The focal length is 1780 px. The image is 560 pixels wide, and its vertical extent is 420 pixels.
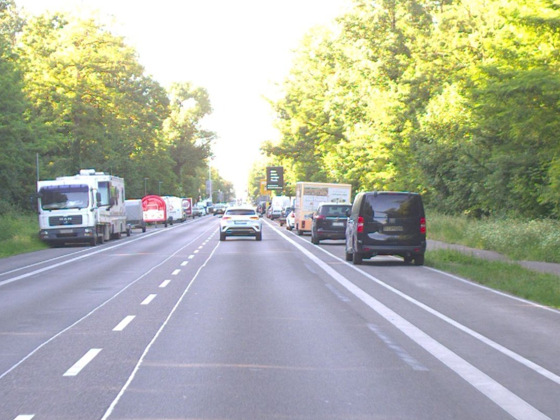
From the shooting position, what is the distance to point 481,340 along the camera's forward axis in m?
20.3

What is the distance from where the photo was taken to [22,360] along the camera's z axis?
695 inches

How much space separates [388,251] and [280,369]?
2967 cm

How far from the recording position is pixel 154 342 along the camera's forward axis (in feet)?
64.6

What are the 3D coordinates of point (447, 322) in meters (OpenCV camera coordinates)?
(2.20, 1.47, 23.38)

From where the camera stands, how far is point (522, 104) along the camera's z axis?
5820 cm

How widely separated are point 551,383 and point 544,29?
42.5 meters

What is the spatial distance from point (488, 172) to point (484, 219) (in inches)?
352

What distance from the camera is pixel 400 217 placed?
45.7 m

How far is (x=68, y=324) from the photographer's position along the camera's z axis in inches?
904

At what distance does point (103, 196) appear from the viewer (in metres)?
73.4

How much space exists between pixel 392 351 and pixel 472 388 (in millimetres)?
3790

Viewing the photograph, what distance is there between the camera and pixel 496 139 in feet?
236

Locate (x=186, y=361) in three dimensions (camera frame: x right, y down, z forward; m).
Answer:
(-0.92, 1.47, 17.41)

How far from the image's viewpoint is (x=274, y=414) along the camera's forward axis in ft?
42.1

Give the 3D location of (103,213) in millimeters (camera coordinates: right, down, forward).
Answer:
(-7280, 153, 73237)
